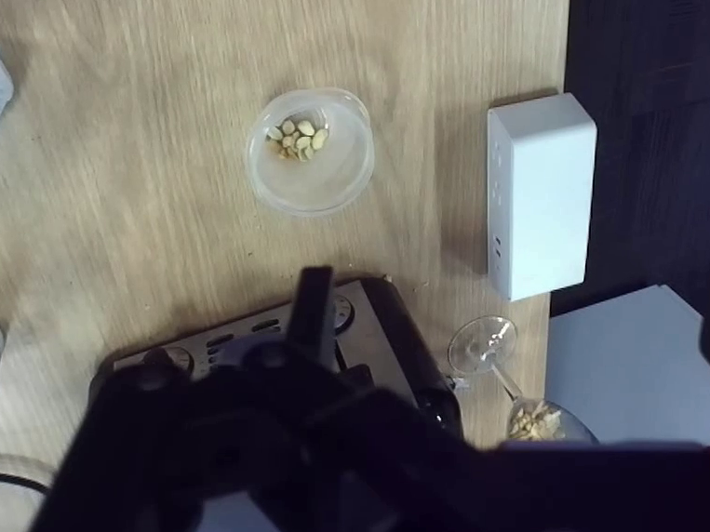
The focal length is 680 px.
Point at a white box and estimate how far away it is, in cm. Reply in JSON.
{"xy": [542, 131], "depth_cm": 56.6}
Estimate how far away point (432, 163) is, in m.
0.61
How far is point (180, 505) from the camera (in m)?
0.11
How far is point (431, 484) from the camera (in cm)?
8.0
